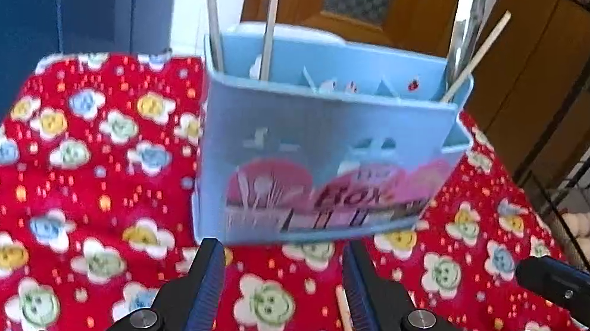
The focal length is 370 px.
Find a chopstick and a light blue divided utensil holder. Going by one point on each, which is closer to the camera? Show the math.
Chopstick: pixel (458, 80), depth ~ 25.3 cm
Light blue divided utensil holder: pixel (339, 147), depth ~ 20.1 cm
Comparison: 20.1 < 25.3
Answer: light blue divided utensil holder
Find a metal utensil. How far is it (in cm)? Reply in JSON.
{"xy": [471, 8], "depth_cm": 24.0}
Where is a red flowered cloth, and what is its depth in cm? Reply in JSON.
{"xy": [74, 217], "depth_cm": 24.5}
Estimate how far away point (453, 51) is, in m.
0.25
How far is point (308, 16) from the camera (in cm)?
137.5
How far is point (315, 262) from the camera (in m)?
0.25
